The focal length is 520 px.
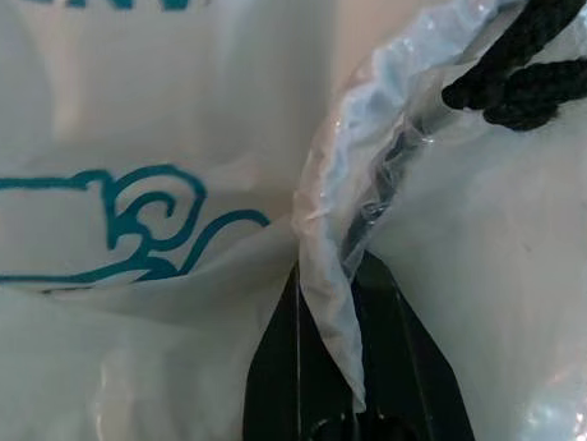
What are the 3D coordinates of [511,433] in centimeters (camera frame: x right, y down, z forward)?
(3.5, 3.4, 8.4)

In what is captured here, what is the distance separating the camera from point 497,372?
8.8cm

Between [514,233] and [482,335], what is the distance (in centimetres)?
1.9

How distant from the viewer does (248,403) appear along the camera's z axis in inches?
2.75

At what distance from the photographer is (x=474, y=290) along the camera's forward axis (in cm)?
9.3

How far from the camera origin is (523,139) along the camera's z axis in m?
0.093

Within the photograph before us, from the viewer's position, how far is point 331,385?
6.9cm

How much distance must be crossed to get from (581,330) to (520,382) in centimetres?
1.4

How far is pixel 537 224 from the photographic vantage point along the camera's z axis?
0.093 meters

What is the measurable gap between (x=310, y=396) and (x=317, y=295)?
0.013 metres

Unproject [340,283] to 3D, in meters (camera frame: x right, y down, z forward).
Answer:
(0.006, 0.009, 0.071)

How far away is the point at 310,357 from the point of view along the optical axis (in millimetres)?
71

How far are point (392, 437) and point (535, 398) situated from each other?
1.27 inches

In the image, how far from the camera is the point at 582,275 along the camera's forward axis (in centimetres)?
9.0

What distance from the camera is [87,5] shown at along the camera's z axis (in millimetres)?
154

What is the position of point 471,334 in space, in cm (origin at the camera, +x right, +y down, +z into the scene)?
(3.1, 2.0, 9.1)
